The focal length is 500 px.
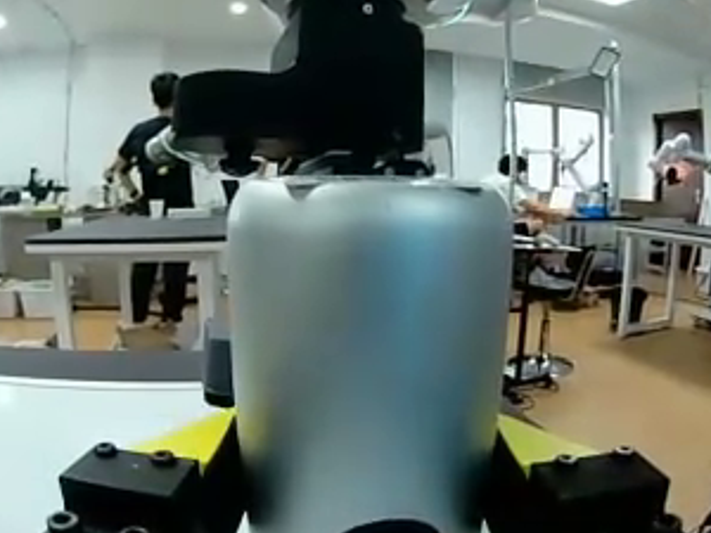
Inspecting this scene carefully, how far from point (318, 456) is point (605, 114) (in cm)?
622.1

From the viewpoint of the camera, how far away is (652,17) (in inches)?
144.48

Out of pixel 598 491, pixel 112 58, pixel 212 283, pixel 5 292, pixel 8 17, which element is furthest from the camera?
pixel 112 58

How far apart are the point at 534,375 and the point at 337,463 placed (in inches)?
97.71

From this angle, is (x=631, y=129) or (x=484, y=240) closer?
(x=484, y=240)

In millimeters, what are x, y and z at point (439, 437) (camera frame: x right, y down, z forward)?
(15, 31, 85)

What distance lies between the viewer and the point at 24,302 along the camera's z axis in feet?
10.11

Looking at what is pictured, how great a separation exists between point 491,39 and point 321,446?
210.85 inches

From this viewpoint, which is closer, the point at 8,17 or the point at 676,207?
the point at 8,17

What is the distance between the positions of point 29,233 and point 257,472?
4.16m

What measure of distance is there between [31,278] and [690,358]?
469.0 centimetres

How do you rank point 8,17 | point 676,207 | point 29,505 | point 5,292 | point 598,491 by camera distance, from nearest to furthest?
point 598,491 < point 29,505 < point 5,292 < point 8,17 < point 676,207

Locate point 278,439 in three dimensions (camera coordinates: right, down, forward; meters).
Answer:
(-0.014, 0.032, 0.087)

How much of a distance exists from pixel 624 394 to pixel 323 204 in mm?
2490

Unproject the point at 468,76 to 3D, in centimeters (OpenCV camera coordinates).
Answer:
(121.2, -204.7, 505.4)

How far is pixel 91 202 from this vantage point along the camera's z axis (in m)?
3.81

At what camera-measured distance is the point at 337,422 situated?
8.3cm

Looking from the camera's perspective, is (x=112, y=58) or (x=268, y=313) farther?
(x=112, y=58)

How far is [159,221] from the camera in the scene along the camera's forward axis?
2077 millimetres

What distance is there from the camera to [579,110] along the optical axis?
524.1cm

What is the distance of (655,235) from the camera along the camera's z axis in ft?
8.21

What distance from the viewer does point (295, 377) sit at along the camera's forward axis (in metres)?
0.08

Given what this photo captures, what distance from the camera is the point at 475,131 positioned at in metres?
5.15
